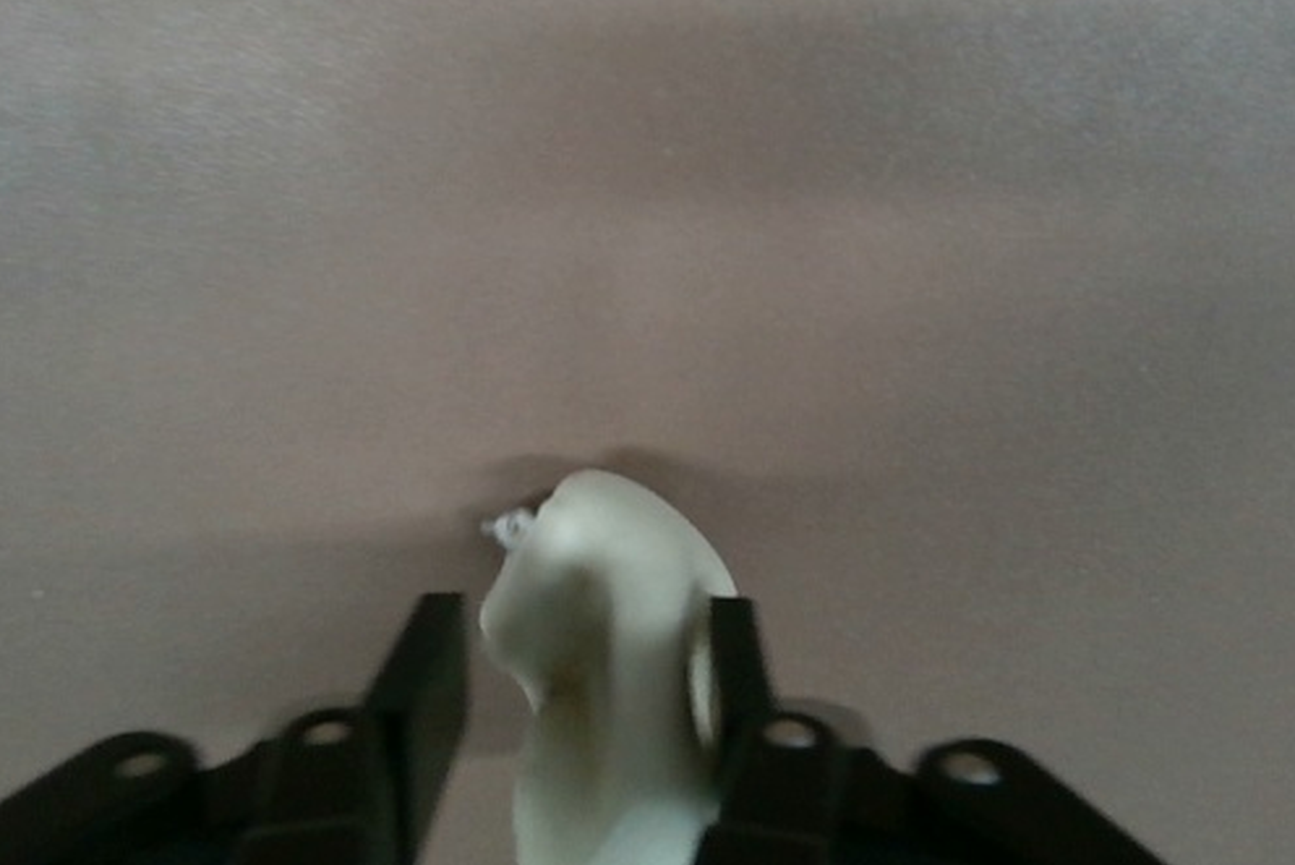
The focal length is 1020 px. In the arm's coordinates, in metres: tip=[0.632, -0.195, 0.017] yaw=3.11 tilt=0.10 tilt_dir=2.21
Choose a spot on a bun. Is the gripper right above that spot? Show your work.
Bun: pixel (607, 678)
Going straight down, the gripper lands at: (581, 692)
Gap right in the picture ≈ 0.004 m
Gap up in the picture ≈ 0.012 m
Picture right, in the arm's axes = (cos(yaw), sin(yaw)) = (cos(3.11), sin(3.11)) = (-1.000, 0.032)
Picture up, in the arm's axes = (-sin(yaw), cos(yaw)) = (-0.032, -1.000)
Move = gap right · picture right + gap up · picture up = 0.004 · (-1.000, 0.032) + 0.012 · (-0.032, -1.000) = (-0.004, -0.012) m
Target = tip + move = (0.632, -0.195) + (-0.004, -0.012) = (0.628, -0.207) m
Distance to move = √((-0.004)² + (-0.012)²) = 0.013 m
Lined up (within 0.02 m)? 0.013 < 0.02, so yes
